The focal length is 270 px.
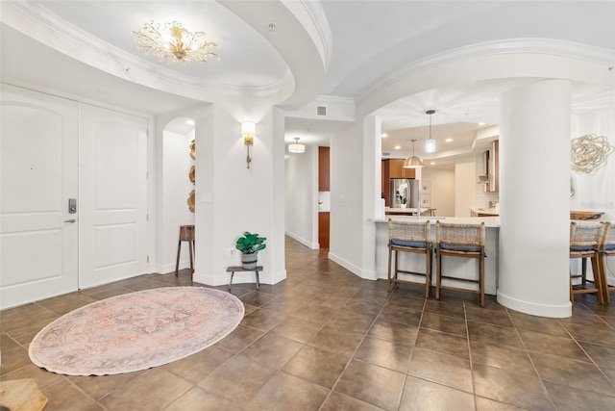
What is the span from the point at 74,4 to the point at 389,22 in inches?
104

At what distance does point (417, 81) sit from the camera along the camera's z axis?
3.17 meters

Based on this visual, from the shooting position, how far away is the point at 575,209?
3908mm

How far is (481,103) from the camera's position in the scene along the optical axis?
136 inches

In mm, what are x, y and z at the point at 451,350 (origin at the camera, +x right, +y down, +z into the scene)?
(1153, 1164, 2135)

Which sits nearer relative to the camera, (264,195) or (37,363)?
(37,363)

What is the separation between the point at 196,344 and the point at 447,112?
4.17 m

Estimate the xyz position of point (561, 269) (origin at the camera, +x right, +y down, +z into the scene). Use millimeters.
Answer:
(2662, 674, 2787)

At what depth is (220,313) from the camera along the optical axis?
111 inches

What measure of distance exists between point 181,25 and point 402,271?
146 inches

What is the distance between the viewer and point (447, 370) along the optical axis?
1902 mm

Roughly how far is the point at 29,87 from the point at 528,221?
5.78 metres

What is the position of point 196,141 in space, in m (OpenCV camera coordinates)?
(-1.63, -0.93, 3.90)

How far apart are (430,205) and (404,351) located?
9.52 m

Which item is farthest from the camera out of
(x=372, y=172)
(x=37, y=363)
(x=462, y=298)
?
(x=372, y=172)

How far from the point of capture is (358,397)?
5.44ft

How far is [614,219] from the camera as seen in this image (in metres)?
3.58

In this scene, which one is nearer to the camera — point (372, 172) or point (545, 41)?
point (545, 41)

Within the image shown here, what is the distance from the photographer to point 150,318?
8.81ft

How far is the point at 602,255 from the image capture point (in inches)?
120

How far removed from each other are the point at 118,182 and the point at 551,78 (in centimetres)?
551

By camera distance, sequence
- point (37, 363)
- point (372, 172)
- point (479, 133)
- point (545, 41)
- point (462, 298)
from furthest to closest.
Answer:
point (479, 133) > point (372, 172) > point (462, 298) > point (545, 41) > point (37, 363)
